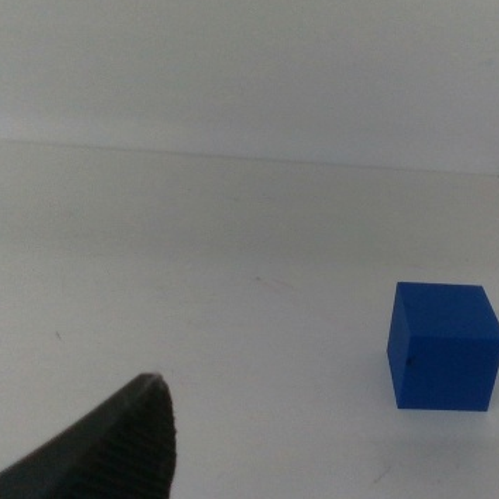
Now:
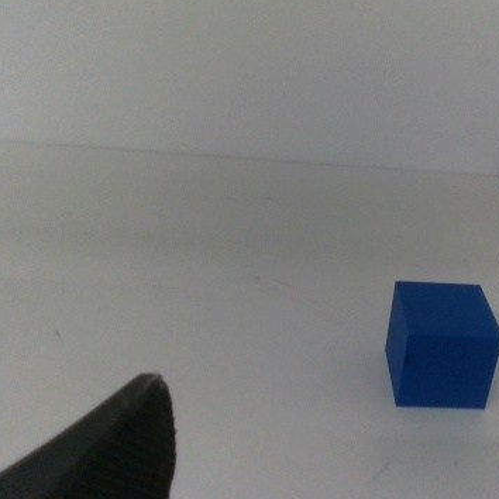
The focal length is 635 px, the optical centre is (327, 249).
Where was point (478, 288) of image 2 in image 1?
[480, 289]
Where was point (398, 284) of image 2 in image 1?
[400, 285]
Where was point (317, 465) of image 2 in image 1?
[319, 468]
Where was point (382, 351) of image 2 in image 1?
[384, 353]
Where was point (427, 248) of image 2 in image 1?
[429, 249]
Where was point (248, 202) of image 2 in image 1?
[249, 202]
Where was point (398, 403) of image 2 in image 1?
[399, 405]
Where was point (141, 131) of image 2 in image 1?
[142, 131]
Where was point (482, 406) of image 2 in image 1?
[485, 408]
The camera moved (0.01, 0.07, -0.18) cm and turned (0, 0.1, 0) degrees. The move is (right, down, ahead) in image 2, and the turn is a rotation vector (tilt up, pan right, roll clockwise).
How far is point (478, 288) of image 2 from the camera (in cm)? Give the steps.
Match in image 1: (480, 289)
Lens distortion: small
Without the rotation = (480, 289) rotated by (0, -0.1, 0) degrees = (479, 289)
Disparity in x = 479 - 478 = 1 px, too small to triangulate
Estimated depth ~ 36.2 cm
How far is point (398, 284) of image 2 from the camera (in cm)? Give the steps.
Match in image 1: (400, 285)
Lens distortion: small
Without the rotation = (400, 285) rotated by (0, -0.1, 0) degrees = (399, 285)
Disparity in x = 399 - 398 = 1 px, too small to triangulate
Estimated depth ~ 35.9 cm
